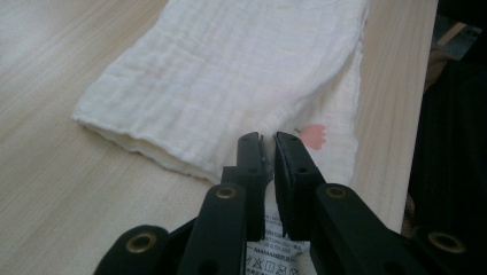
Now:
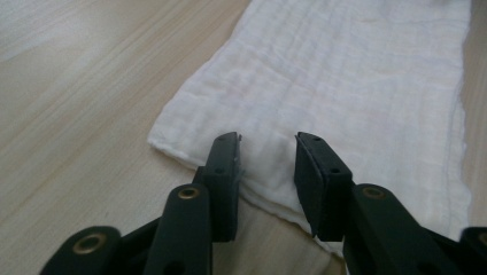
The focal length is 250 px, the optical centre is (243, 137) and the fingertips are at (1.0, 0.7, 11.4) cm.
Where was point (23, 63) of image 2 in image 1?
out of view
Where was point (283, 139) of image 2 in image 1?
[194, 109]
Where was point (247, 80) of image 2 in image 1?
[164, 62]
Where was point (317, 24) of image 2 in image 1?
[233, 12]
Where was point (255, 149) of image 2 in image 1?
[167, 119]
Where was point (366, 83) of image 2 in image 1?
[276, 60]
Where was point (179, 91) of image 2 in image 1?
[103, 74]
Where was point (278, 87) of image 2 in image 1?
[192, 67]
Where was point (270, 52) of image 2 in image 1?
[186, 36]
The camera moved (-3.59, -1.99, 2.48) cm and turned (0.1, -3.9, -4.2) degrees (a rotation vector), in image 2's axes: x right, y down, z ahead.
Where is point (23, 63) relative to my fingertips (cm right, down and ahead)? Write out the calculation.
Same point in image 1: out of view, so can't triangulate
Depth ≈ 13.3 cm
Right of the camera = (x - centre x) · depth / focal length = (23 - 243) · 13.3 / 250 = -11.7 cm
Down from the camera = (y - centre y) · depth / focal length = (63 - 137) · 13.3 / 250 = -3.9 cm
From the fingertips = (right, down, depth) - fingertips = (-11.7, -3.9, 13.3) - (1.0, 0.7, 11.4) = (-12.7, -4.6, 1.9) cm
Between the fingers? no
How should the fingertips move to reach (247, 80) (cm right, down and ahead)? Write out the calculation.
Same point in image 1: (164, 62)
Lens distortion: small
Corrected for the turn = (164, 62) rotated by (-0.1, 3.9, 4.2) degrees = (188, 59)
Disparity in x = 188 - 247 = -59 px
Pixels from centre = 188 - 243 = -55 px
Depth = (focal length · move right - pixels from centre · move ahead) / disparity = (250 · (-3.59) - (-55) · 2.48) / (-59) = (-897.5 - (-136.4)) / (-59) = -761.1 / (-59) = 12.9 cm
Right of the camera = (x - centre x) · depth / focal length = (247 - 243) · 12.9 / 250 = 0.2 cm
Down from the camera = (y - centre y) · depth / focal length = (80 - 137) · 12.9 / 250 = -2.9 cm
From the fingertips = (right, down, depth) - fingertips = (0.2, -2.9, 12.9) - (1.0, 0.7, 11.4) = (-0.8, -3.6, 1.5) cm
Between the fingers? no
